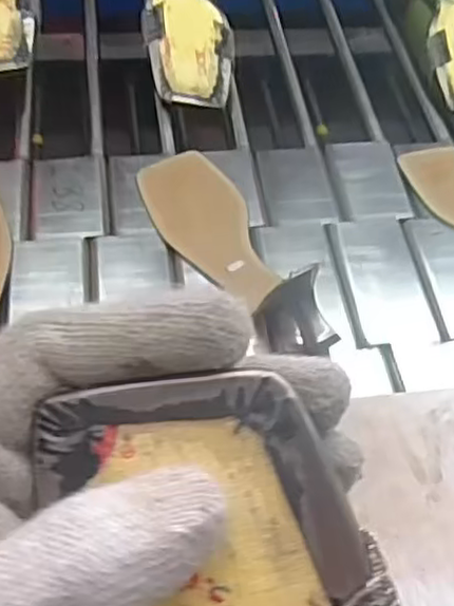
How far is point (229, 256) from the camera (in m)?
0.52
